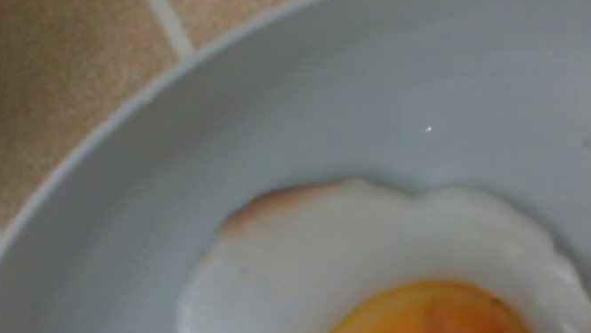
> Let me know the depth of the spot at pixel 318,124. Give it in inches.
4.8 in
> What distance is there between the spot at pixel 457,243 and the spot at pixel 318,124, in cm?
2.7 cm
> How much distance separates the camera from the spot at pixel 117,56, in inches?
5.0 in
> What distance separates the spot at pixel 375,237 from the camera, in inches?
4.6 in
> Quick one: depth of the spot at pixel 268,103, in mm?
121 mm
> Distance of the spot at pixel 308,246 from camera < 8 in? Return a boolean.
true
